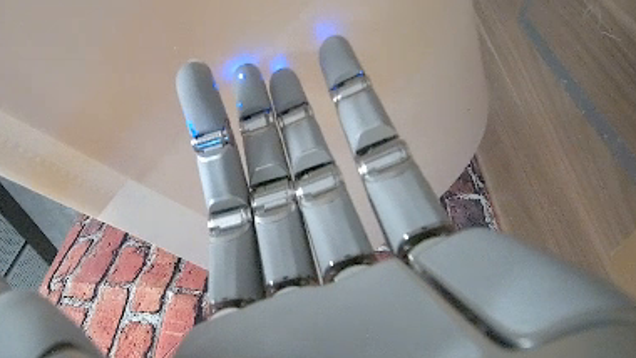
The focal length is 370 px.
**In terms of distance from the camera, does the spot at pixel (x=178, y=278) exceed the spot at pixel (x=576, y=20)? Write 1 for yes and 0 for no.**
1

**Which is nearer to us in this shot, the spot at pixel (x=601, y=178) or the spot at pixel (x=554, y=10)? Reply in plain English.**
The spot at pixel (x=601, y=178) is closest.

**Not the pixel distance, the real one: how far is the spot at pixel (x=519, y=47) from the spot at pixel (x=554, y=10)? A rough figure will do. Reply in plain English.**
It's about 9 centimetres.

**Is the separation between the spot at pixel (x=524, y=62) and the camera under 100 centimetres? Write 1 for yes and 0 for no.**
1

